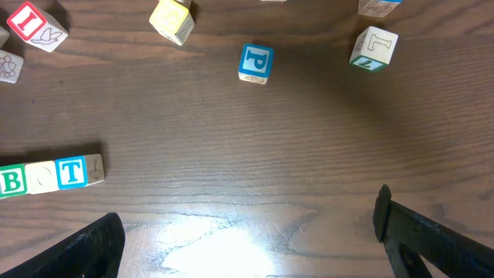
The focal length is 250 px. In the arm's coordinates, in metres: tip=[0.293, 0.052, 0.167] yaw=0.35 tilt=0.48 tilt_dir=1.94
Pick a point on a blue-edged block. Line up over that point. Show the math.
Blue-edged block: pixel (71, 166)
Spot straight below the gripper: (246, 178)
Offset right in the image ≈ -0.172 m
Offset up in the image ≈ 0.014 m
Image right, in the arm's axes = (cos(yaw), sin(yaw)) = (cos(0.35), sin(0.35)) = (0.939, 0.343)
Image up, in the arm's axes = (-sin(yaw), cos(yaw)) = (-0.343, 0.939)
Move = offset right * image right + offset up * image up = -0.172 * (0.939, 0.343) + 0.014 * (-0.343, 0.939) = (-0.166, -0.046) m
New position = tip + move = (0.293, 0.052) + (-0.166, -0.046) = (0.127, 0.006) m
Distance to move = sqrt((-0.166)^2 + (-0.046)^2) = 0.172 m
Lined up already (within 0.02 m)? 0.172 >= 0.02, so no
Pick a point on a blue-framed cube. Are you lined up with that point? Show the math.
Blue-framed cube: pixel (258, 55)
Spot straight below the gripper: (246, 178)
Offset right in the image ≈ 0.010 m
Offset up in the image ≈ 0.123 m
Image right, in the arm's axes = (cos(yaw), sin(yaw)) = (cos(0.35), sin(0.35)) = (0.939, 0.343)
Image up, in the arm's axes = (-sin(yaw), cos(yaw)) = (-0.343, 0.939)
Move = offset right * image right + offset up * image up = 0.010 * (0.939, 0.343) + 0.123 * (-0.343, 0.939) = (-0.033, 0.119) m
New position = tip + move = (0.293, 0.052) + (-0.033, 0.119) = (0.260, 0.171) m
Distance to move = sqrt((-0.033)^2 + 0.119^2) = 0.123 m
Lined up (within 0.02 m)? 0.123 >= 0.02, so no
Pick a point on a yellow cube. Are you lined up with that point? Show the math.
Yellow cube: pixel (170, 19)
Spot straight below the gripper: (246, 178)
Offset right in the image ≈ -0.077 m
Offset up in the image ≈ 0.158 m
Image right, in the arm's axes = (cos(yaw), sin(yaw)) = (cos(0.35), sin(0.35)) = (0.939, 0.343)
Image up, in the arm's axes = (-sin(yaw), cos(yaw)) = (-0.343, 0.939)
Move = offset right * image right + offset up * image up = -0.077 * (0.939, 0.343) + 0.158 * (-0.343, 0.939) = (-0.126, 0.122) m
New position = tip + move = (0.293, 0.052) + (-0.126, 0.122) = (0.167, 0.174) m
Distance to move = sqrt((-0.126)^2 + 0.122^2) = 0.175 m
Lined up (within 0.02 m)? 0.175 >= 0.02, so no
